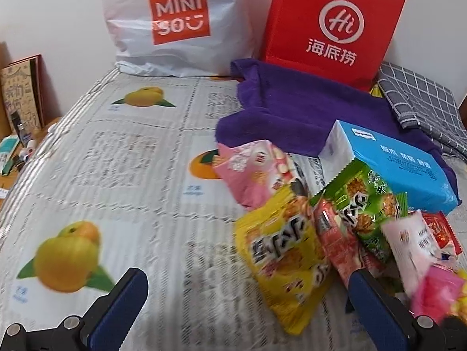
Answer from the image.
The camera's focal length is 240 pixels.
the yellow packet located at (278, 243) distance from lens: 14 cm
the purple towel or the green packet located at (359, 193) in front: the green packet
